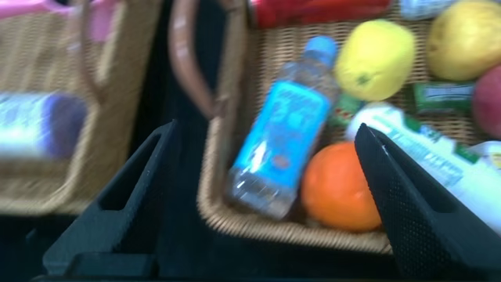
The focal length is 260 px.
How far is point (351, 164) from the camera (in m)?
0.182
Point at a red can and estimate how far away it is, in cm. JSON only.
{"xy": [274, 12], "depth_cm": 26.6}
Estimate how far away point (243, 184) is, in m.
0.201
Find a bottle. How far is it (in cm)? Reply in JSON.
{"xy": [267, 169], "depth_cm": 20.1}
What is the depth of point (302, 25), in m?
0.291
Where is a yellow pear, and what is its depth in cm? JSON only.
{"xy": [463, 46], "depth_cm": 22.3}
